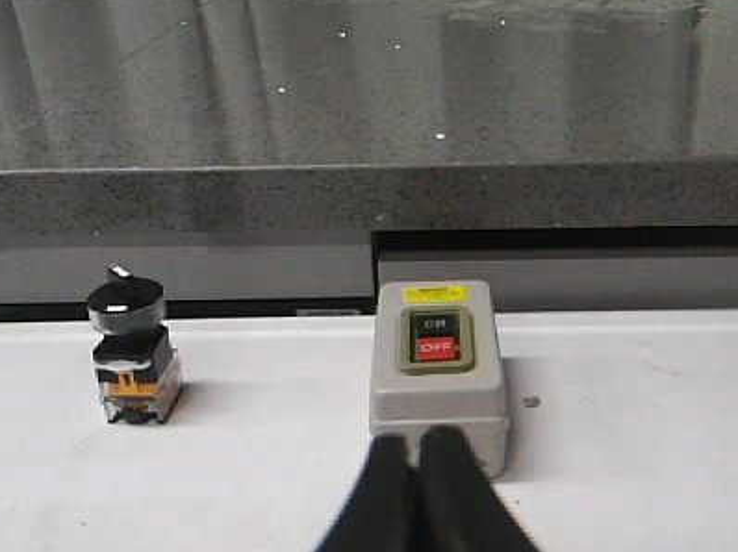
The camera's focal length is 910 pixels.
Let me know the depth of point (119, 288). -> Approximately 44.2 cm.
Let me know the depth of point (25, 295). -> Approximately 55.4 cm.
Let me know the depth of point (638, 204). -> Approximately 48.6 cm.
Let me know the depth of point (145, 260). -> Approximately 54.1 cm.
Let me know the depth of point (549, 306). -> Approximately 53.6 cm.
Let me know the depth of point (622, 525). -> Approximately 37.0 cm.
